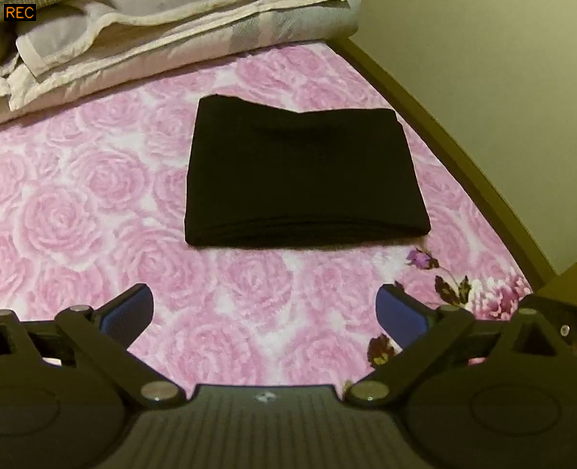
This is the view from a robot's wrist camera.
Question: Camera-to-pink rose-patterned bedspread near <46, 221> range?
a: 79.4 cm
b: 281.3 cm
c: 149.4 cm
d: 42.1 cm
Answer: d

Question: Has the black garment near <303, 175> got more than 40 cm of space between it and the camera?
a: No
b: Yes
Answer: b

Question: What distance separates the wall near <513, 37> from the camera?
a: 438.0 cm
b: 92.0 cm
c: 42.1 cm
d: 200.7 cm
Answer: b

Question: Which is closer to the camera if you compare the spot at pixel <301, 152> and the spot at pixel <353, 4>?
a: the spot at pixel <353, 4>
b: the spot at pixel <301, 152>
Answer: b

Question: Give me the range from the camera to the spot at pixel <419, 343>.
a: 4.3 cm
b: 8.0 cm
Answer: b

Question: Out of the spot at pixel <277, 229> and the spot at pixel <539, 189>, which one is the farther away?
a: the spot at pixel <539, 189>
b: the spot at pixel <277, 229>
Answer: a

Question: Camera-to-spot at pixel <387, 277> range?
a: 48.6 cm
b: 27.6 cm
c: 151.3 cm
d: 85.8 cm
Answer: a

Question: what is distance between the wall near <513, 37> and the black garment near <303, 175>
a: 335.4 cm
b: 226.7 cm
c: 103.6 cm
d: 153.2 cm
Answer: c

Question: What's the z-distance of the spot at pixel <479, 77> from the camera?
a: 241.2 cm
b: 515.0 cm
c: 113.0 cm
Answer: c

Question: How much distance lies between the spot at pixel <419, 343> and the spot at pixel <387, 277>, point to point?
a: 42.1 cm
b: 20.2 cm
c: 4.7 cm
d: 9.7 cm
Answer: a

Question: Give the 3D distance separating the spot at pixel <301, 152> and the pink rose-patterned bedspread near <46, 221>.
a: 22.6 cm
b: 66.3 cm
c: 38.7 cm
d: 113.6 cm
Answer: c

